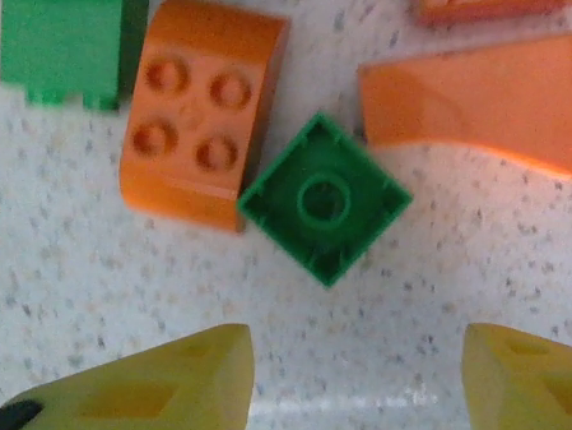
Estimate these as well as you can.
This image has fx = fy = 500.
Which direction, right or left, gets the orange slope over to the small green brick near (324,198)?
left
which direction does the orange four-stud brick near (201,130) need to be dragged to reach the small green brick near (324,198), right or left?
right
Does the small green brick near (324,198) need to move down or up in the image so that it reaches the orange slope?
up
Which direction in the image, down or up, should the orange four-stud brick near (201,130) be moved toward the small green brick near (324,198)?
down
